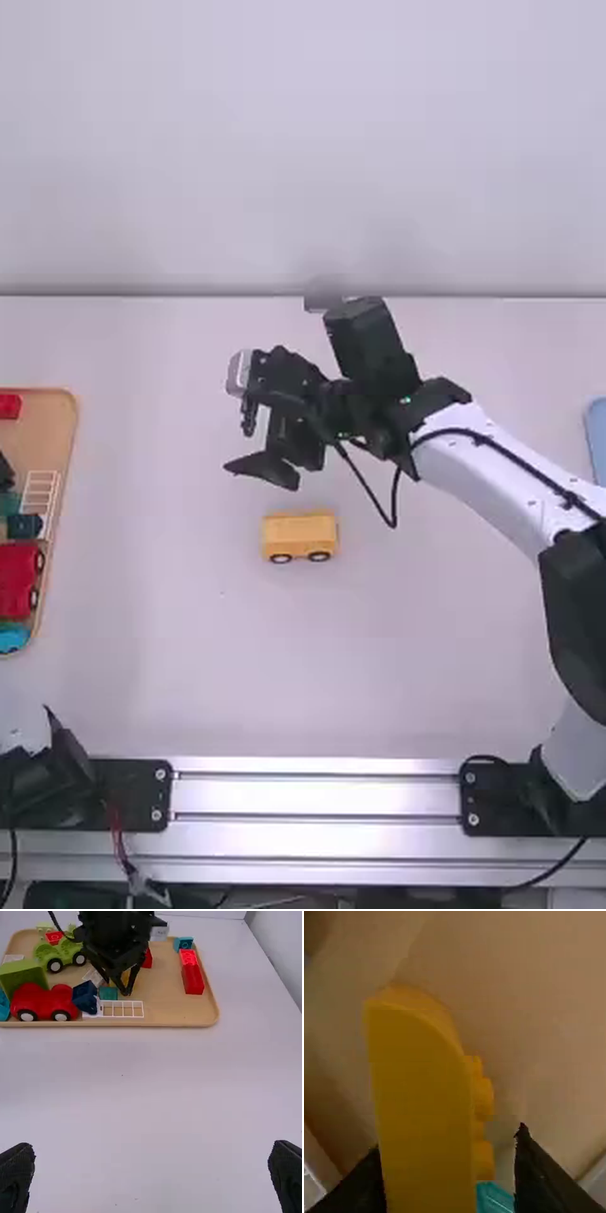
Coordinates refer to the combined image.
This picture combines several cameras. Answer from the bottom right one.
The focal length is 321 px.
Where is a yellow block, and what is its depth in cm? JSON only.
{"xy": [418, 1109], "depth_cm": 6.7}
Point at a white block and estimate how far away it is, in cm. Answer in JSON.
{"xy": [305, 1135], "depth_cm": 9.2}
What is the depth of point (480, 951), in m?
0.085
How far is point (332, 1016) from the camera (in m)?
0.088
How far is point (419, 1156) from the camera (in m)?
0.070
